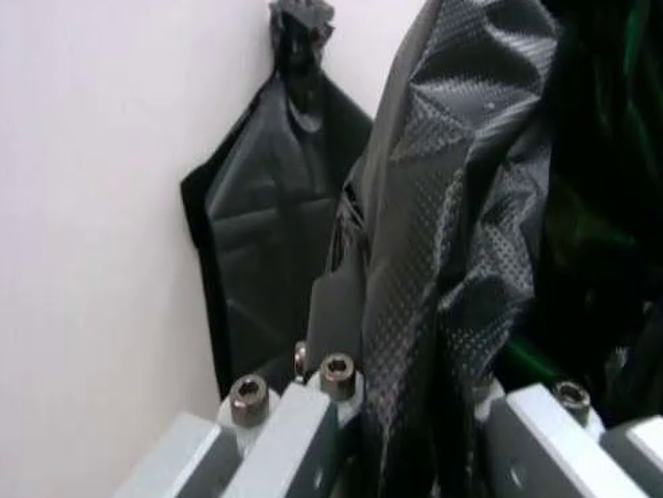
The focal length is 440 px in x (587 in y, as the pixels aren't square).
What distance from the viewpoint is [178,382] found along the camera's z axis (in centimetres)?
43.1

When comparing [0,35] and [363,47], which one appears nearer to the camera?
[0,35]

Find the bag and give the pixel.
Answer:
[452,276]

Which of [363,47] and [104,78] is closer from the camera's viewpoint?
[104,78]

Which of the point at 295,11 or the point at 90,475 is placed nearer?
the point at 90,475

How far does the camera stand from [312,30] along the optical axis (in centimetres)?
48.9

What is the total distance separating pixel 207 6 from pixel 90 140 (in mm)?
167

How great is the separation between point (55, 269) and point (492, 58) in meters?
0.39

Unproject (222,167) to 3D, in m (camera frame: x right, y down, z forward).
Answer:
(-0.112, -0.062, 0.452)

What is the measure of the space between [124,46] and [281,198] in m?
0.19

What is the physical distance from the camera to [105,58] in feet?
1.35

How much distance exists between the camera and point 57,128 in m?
0.38

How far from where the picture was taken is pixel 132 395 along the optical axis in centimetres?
40.6

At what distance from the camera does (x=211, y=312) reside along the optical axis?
0.44 m

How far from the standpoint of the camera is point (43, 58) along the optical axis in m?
0.38

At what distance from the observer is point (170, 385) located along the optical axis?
42.7 centimetres

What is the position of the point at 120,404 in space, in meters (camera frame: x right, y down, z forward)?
(-0.194, 0.107, 0.399)

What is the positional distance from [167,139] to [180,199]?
0.05 meters
